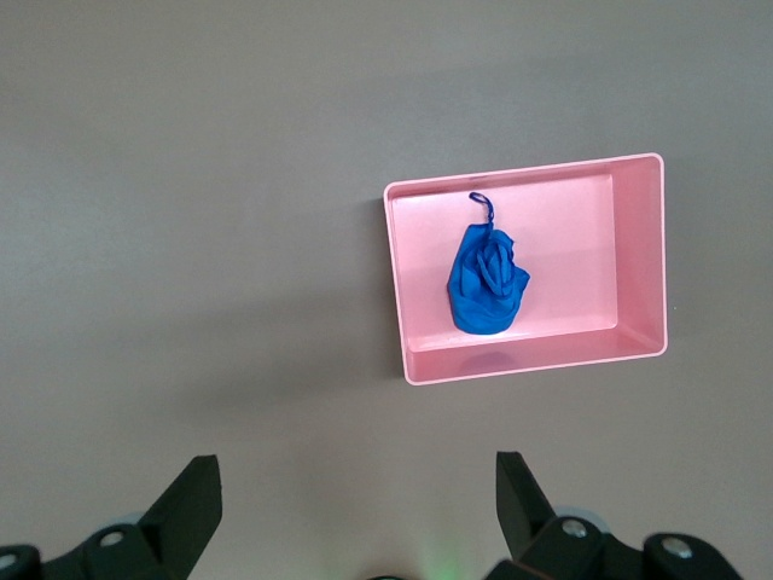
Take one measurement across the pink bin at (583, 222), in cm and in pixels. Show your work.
Physical size: about 33.4 cm
Opposite edges: (395, 284), (664, 254)
Size in pixels = sqrt((664 - 395)^2 + (284 - 254)^2) = 271 px
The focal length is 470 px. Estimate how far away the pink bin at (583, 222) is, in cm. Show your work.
Distance from the camera = focal length * physical size / size in pixels = 470 * 33.4 / 271 = 57.9 cm
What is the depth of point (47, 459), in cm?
68.6
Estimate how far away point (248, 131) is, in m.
0.606
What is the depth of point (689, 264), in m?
0.644
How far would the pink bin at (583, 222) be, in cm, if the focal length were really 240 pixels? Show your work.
Distance from the camera = focal length * physical size / size in pixels = 240 * 33.4 / 271 = 29.6 cm
